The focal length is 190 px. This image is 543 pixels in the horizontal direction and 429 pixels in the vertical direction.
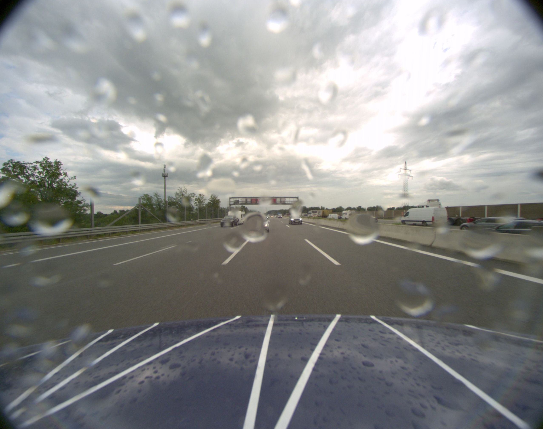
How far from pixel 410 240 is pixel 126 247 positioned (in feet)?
51.1

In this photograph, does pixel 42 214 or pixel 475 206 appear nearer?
pixel 42 214

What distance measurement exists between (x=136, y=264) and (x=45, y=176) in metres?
37.3

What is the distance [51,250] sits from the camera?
11.3m

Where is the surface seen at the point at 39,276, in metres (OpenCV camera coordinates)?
(-7.16, 1.91, 6.02)

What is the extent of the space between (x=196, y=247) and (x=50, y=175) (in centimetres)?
3331

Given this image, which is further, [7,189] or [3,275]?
[7,189]

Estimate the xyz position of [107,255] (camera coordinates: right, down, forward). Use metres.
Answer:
(-7.60, 1.91, 9.05)

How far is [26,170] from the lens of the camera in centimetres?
2652

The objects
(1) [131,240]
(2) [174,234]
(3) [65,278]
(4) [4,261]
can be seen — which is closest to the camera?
(3) [65,278]

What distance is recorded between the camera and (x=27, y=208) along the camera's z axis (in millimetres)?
22382

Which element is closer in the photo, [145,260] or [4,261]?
[145,260]

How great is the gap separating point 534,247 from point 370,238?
7096mm

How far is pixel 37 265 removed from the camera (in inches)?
293

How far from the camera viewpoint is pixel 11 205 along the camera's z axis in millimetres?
21775

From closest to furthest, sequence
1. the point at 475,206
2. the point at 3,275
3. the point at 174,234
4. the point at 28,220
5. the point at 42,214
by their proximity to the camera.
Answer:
the point at 3,275, the point at 174,234, the point at 28,220, the point at 42,214, the point at 475,206

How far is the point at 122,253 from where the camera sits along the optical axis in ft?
31.3

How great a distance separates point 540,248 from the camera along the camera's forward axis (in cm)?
490

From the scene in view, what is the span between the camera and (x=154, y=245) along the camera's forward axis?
1215cm

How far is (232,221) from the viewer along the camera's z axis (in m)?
28.8

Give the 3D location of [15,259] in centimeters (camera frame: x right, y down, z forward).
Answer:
(-1142, 201, 871)

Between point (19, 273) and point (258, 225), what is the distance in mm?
12828

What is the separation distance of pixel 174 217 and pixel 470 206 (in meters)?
66.2
